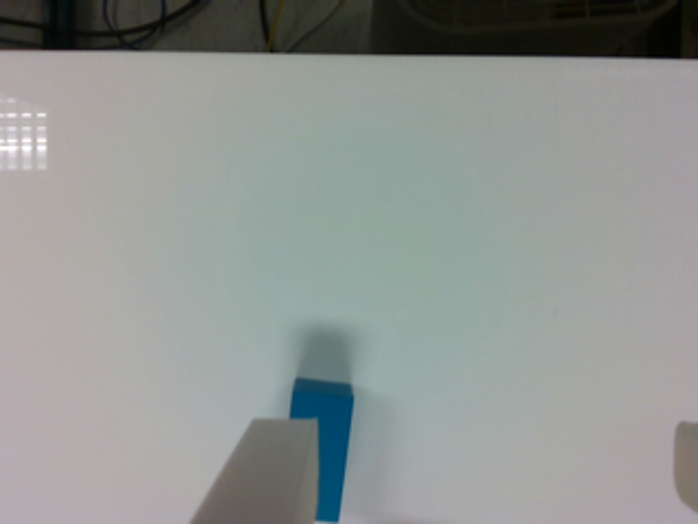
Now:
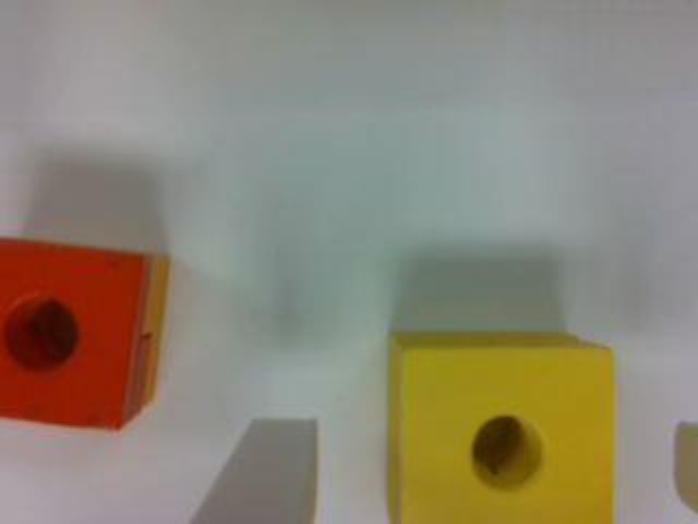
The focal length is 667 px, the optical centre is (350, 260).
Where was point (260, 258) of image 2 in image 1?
out of view
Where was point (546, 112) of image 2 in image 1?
[657, 503]
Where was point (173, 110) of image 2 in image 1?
[454, 504]
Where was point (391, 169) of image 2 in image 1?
out of view
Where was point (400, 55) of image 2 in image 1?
[576, 473]
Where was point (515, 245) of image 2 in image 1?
out of view
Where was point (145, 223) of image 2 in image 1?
out of view
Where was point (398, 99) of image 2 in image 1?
[575, 496]
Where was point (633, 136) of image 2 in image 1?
out of view
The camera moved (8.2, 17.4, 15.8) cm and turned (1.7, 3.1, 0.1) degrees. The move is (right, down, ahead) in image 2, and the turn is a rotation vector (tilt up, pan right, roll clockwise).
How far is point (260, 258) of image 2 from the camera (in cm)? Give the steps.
Same point in image 1: out of view, so can't triangulate
Depth by eye: about 18.4 cm
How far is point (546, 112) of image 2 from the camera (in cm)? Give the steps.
Same point in image 1: (657, 503)
Lens distortion: small
Corrected for the turn = (657, 503) rotated by (-1.7, -3.1, -0.1) degrees = (618, 519)
Parallax in y = 519 - 112 = 407 px
Pixels from centre = 519 - 260 = 259 px
Depth = (focal length * move down - pixels from centre * move ahead) / parallax = (667 * 17.4 - 259 * 15.8) / 407 = (11605.8 - 4092.2) / 407 = 7513.6 / 407 = 18.5 cm
